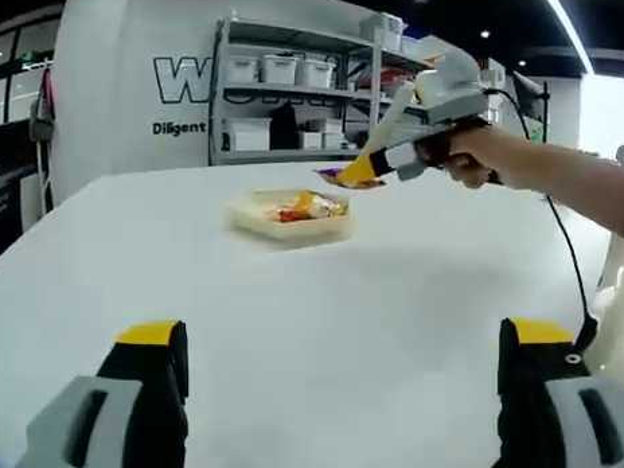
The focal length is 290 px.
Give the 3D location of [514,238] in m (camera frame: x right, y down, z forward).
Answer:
(0.357, 0.019, 0.414)

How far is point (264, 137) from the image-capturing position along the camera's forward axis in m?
2.34

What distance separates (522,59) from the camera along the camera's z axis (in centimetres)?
341.0

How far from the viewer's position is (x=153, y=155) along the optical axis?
2337 mm

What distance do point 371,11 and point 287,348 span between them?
12.973 feet

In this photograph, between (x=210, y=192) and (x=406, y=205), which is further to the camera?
(x=210, y=192)

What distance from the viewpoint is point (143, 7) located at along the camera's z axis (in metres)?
1.69

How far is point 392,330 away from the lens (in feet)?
0.75

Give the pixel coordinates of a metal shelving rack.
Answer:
(291, 92)

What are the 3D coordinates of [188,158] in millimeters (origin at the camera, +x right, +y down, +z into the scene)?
(-1217, -701, 2519)

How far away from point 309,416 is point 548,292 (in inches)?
11.76

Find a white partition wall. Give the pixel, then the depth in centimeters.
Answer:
(136, 65), 192.2 centimeters

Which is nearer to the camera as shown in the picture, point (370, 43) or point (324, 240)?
point (324, 240)

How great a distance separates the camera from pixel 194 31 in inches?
81.30

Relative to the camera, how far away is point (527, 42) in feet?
9.65

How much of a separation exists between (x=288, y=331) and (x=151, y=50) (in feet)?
9.46

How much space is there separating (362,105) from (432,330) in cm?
327.0

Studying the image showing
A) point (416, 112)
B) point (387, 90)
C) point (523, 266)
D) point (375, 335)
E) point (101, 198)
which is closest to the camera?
point (375, 335)

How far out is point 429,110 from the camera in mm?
252
